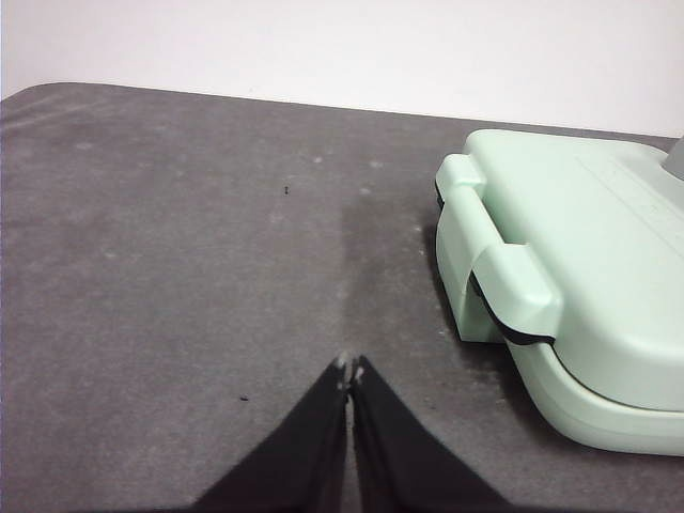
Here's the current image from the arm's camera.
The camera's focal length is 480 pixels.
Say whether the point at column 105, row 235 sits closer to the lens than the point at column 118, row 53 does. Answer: yep
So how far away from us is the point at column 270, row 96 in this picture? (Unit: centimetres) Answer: 67.4
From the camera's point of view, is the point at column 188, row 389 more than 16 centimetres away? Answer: yep
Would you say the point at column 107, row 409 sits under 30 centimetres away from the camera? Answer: yep
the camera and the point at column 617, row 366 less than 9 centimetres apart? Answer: nope
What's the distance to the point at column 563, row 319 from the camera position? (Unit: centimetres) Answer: 21.6
